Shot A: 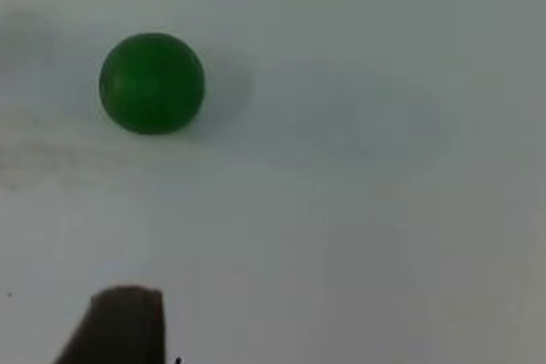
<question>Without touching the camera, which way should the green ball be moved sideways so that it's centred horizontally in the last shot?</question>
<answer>right</answer>
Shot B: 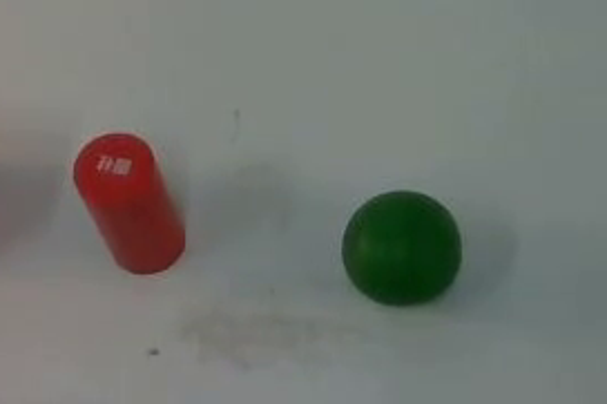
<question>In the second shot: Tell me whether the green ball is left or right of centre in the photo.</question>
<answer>right</answer>
